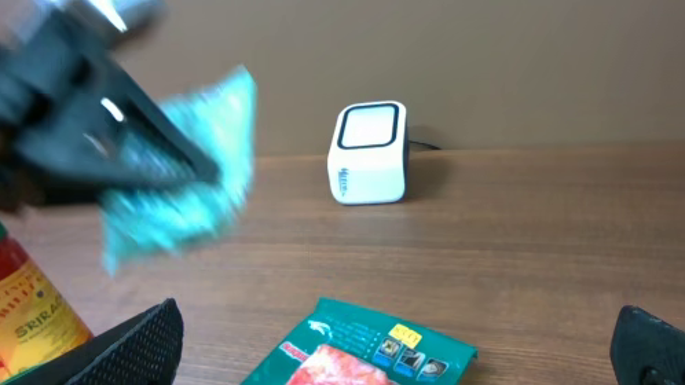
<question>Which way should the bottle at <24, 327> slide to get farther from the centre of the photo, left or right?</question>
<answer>Left.</answer>
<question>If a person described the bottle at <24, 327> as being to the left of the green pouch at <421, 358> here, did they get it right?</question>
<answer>Yes.</answer>
